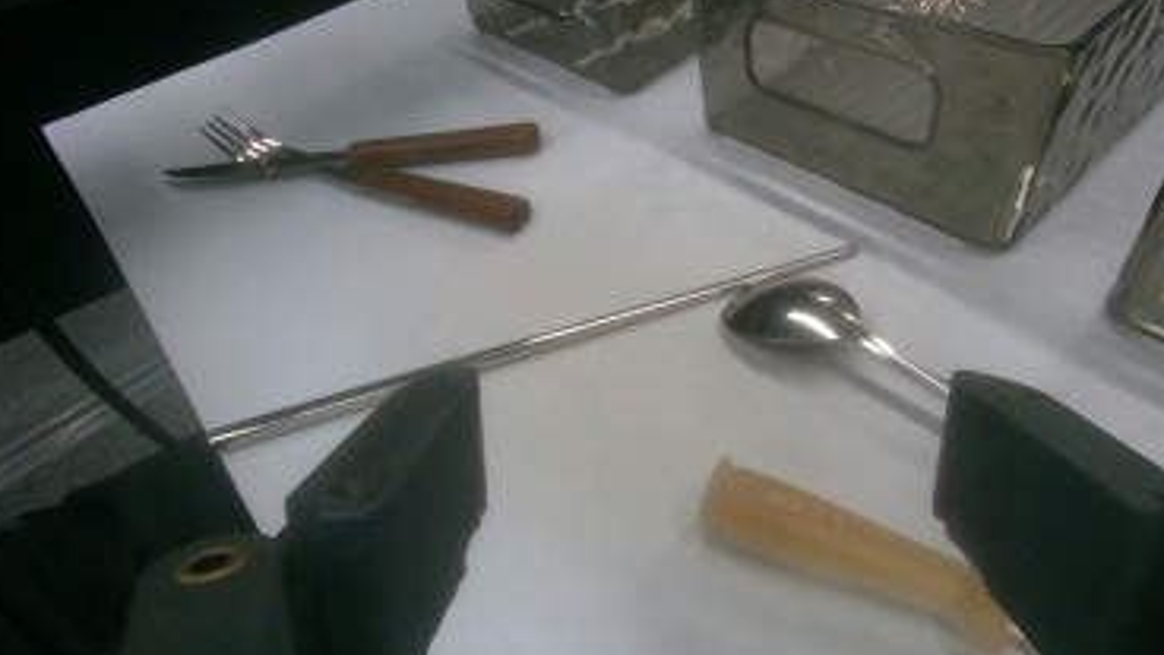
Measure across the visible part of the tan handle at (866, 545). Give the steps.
True size ≈ 1.5 cm
Opposite edges: (851, 580), (875, 525)
Apparent size = √((875 - 851)² + (580 - 525)²) = 60 px
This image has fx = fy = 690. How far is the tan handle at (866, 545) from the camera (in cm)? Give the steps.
Distance from the camera = focal length · true size / apparent size = 690 · 1.5 / 60 = 17.2 cm
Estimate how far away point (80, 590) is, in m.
0.27
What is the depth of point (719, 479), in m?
0.19
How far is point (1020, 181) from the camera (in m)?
0.22
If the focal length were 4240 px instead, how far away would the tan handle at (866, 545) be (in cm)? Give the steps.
Distance from the camera = focal length · true size / apparent size = 4240 · 1.5 / 60 = 106.0 cm
